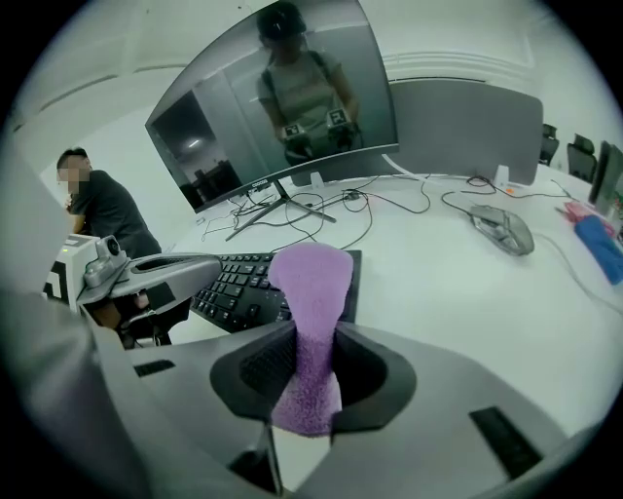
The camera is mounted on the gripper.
Which is further off, the spot at pixel 365,225 or the spot at pixel 412,308? Tell me briefly.
I'd go with the spot at pixel 365,225.
Guess how far the spot at pixel 209,218 is from the lens. Tell me briefly.
Its depth is about 764 mm.
For the spot at pixel 295,126 and the spot at pixel 272,148, which is farther from the camera? Tell me briefly.
The spot at pixel 272,148, I'd say.
The spot at pixel 285,355 — depth? Tell me briefly.
That's 77 mm.
How far is the spot at pixel 330,270 from where the picture was taken? Tell me briefly.
The depth is 105 mm.
I'd like to know the distance between the spot at pixel 330,270 and the spot at pixel 209,218. Tell me briefly.
I'd say 940 mm.
What distance is there between the spot at pixel 412,308 and the spot at pixel 285,355? Tell me briefly.
approx 128 mm
